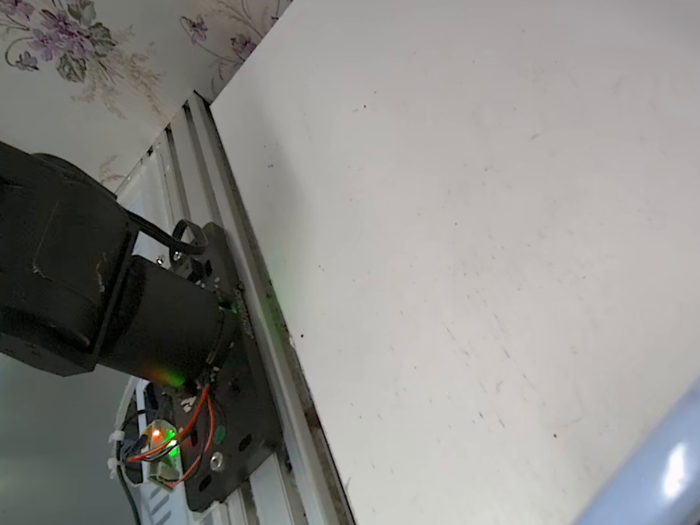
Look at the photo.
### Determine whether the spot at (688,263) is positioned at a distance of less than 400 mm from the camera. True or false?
true

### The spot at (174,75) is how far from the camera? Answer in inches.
22.8 in

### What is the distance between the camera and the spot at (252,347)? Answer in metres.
0.324 m

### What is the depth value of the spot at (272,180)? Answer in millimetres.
407 mm

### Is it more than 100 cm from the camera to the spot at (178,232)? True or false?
false

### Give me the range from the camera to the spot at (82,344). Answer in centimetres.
28.2 cm

